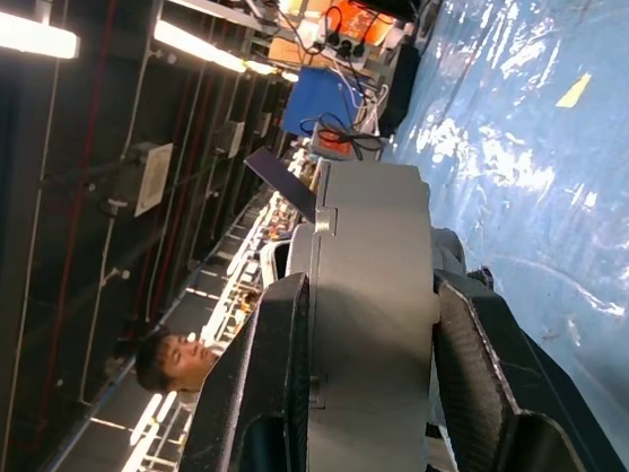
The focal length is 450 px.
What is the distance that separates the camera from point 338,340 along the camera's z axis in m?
0.086

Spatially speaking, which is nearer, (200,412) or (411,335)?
(200,412)

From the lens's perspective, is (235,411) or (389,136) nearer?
(235,411)

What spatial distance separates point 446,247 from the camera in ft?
0.398

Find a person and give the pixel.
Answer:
(180, 363)

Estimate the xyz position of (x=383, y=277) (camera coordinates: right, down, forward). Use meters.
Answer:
(0.014, 0.008, 0.088)

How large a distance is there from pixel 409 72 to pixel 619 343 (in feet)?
3.286

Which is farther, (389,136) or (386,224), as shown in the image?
(389,136)

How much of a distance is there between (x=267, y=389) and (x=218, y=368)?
0.012 metres

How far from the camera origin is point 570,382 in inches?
2.50

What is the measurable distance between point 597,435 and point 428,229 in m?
0.047

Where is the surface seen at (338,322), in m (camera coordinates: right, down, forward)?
(0.005, 0.017, 0.086)

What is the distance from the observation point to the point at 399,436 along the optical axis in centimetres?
9.2

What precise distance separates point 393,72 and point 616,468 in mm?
1141

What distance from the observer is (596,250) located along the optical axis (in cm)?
24.2

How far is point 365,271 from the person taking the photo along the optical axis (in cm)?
8.9

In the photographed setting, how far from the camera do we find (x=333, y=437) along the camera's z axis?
94mm

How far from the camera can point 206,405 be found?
6.5 cm
